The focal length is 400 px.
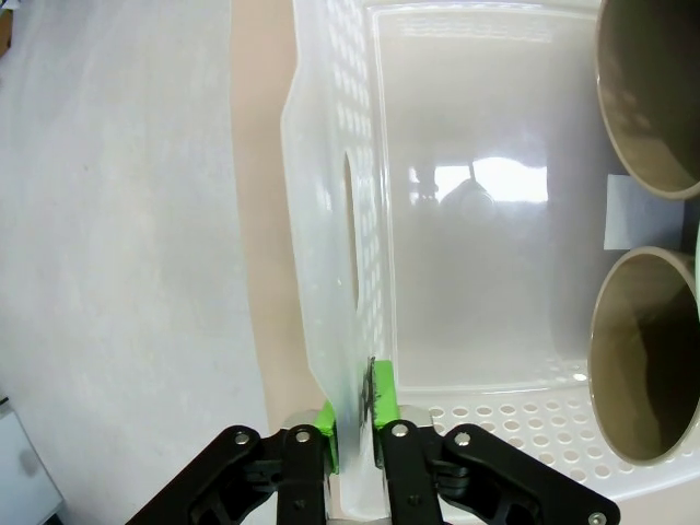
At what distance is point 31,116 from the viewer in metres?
1.18

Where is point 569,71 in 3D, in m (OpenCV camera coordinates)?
(0.112, -0.100, 0.163)

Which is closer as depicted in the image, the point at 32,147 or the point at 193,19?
the point at 193,19

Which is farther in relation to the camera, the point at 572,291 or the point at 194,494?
the point at 572,291

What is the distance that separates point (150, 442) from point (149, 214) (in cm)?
104.9

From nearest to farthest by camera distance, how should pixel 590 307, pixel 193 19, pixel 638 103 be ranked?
pixel 638 103 < pixel 590 307 < pixel 193 19

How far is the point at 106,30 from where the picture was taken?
1.04 metres

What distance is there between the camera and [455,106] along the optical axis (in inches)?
7.11

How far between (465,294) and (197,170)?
1087 millimetres

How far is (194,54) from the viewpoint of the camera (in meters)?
1.01

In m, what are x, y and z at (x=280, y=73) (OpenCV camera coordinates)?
(-0.035, -0.100, 0.186)

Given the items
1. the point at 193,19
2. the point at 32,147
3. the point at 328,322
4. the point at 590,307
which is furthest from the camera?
the point at 32,147

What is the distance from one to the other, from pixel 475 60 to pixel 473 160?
0.170 ft

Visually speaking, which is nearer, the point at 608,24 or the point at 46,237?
the point at 608,24

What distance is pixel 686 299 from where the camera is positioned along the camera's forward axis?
0.15 metres

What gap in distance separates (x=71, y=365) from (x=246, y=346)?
1092 mm

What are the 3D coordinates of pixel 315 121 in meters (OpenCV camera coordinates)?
(-0.009, -0.040, 0.102)

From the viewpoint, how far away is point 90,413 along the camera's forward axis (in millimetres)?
1626

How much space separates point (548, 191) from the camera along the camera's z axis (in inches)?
7.15

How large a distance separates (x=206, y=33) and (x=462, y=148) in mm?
1133

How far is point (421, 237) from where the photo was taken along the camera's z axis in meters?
0.20

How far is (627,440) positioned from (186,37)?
4.323 feet

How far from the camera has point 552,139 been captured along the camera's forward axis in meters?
0.17
